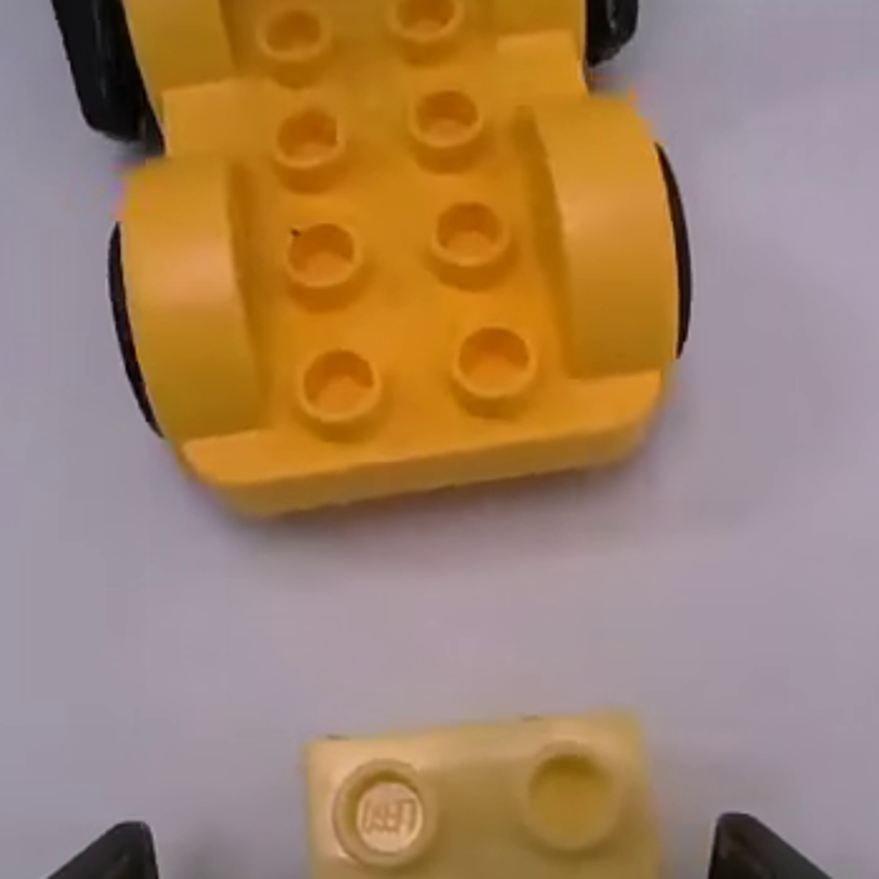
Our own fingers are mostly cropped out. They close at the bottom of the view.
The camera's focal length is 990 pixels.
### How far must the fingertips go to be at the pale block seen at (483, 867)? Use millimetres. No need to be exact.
7

